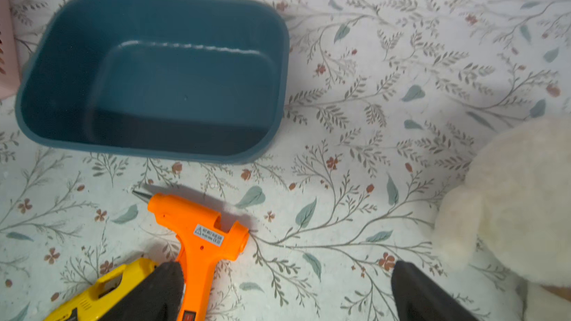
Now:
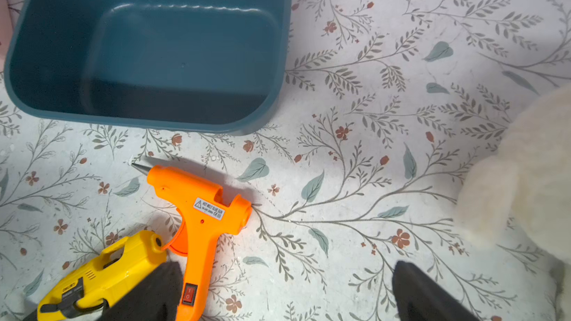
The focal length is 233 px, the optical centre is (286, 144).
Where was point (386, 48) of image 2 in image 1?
[369, 89]
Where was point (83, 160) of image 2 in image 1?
[81, 187]
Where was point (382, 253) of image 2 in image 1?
[371, 276]
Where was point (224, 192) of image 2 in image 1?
[223, 219]
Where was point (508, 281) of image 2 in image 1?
[482, 299]
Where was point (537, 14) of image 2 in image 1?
[491, 65]
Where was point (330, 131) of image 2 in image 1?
[321, 161]
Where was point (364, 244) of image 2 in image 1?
[353, 267]
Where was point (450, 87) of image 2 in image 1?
[424, 124]
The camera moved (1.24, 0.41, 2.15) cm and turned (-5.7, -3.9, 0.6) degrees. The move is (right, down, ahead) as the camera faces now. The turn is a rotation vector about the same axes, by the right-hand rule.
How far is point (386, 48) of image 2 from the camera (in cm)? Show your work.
Match in image 1: (369, 89)
Lens distortion: small, but non-square pixels can throw off triangulation
Depth: about 25.4 cm
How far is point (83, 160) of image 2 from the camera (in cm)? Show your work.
Match in image 1: (81, 187)
Lens distortion: small
With the camera's turn undone = (81, 187) rotated by (5.7, 3.9, -0.6) degrees = (110, 164)
Shift in x = 110 - 83 = 27 px
Pixels from centre = 110 - 286 = -176 px
Depth = (focal length * move right - pixels from centre * move ahead) / shift = (233 * 1.24 - (-176) * 2.15) / 27 = (288.92 - (-378.4)) / 27 = 667.32 / 27 = 24.7 cm
